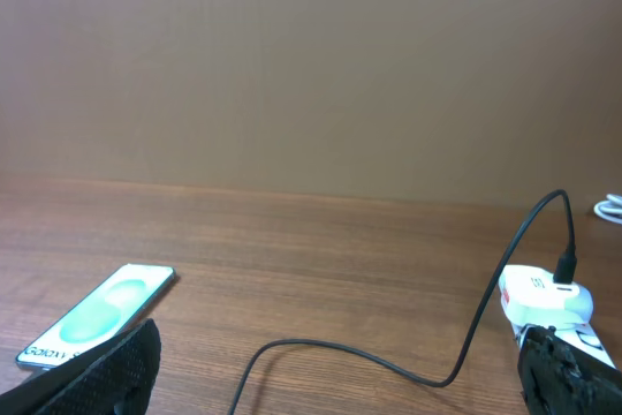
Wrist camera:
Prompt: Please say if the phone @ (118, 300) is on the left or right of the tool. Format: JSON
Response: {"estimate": "left"}

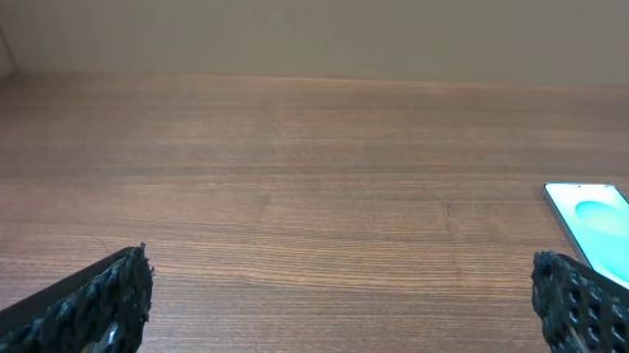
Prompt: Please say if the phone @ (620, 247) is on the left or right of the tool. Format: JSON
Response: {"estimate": "right"}

